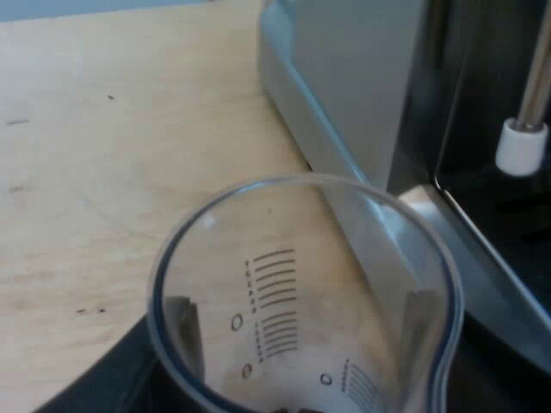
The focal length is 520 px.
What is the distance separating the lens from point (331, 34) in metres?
0.218

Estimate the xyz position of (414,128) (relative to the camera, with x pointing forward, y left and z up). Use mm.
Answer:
(178, -45, 31)

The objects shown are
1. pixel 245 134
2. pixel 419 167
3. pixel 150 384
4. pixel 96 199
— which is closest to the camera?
pixel 150 384

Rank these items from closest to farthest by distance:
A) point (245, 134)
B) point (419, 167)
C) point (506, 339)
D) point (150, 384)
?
point (150, 384) < point (506, 339) < point (419, 167) < point (245, 134)

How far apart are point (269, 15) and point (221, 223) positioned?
0.800ft

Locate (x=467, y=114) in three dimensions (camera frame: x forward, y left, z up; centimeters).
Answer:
(17.9, -6.3, 3.6)

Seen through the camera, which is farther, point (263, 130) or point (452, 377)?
point (263, 130)

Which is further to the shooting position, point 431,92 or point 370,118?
point 370,118

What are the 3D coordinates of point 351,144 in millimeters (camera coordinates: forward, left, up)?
(214, -28, 31)

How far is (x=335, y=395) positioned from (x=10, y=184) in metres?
0.221

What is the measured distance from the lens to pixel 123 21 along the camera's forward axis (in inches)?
16.00

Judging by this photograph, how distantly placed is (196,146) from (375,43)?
144 millimetres

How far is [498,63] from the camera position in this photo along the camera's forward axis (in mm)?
167

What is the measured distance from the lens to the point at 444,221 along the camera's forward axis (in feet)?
0.608

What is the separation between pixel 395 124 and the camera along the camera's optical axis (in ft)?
0.586

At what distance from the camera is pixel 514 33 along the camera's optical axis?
159 millimetres

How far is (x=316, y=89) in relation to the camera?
0.797 feet

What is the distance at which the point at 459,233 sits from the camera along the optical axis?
181 mm

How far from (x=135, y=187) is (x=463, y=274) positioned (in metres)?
0.174

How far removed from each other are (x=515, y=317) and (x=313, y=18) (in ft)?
0.496

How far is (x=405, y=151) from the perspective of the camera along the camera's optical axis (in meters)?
0.184

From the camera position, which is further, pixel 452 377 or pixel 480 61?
pixel 480 61

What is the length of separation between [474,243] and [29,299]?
17.9 centimetres
